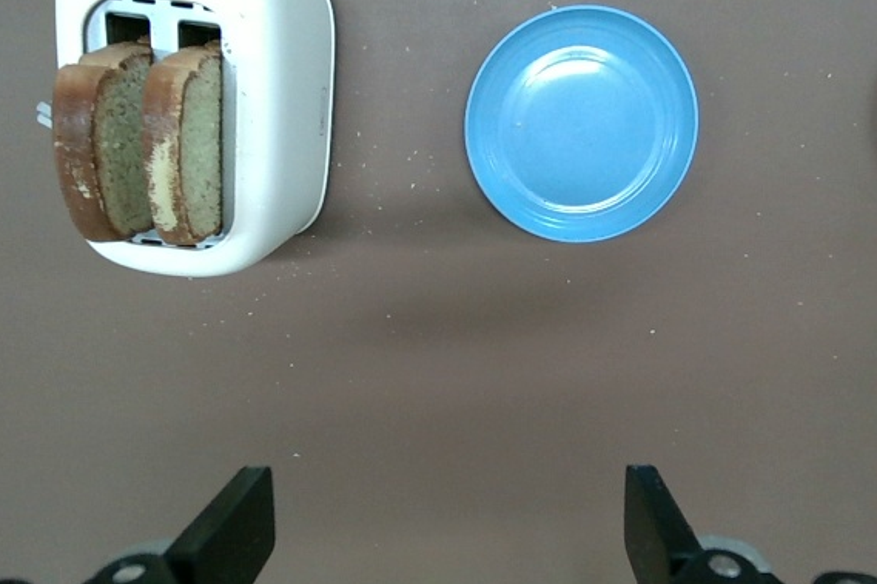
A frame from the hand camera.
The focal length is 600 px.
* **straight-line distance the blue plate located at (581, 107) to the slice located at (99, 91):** 35.6 cm
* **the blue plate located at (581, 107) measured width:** 19.7 cm
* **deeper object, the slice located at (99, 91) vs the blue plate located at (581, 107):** the blue plate
